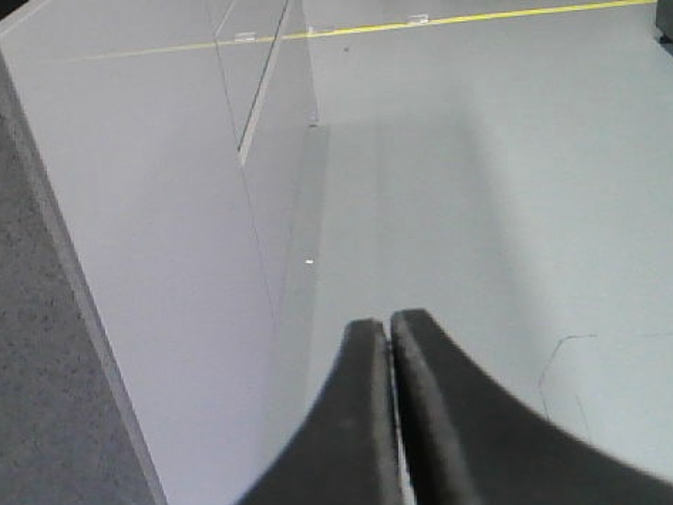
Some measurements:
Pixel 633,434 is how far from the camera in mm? 1157
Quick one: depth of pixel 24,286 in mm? 521
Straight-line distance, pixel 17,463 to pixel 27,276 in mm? 195
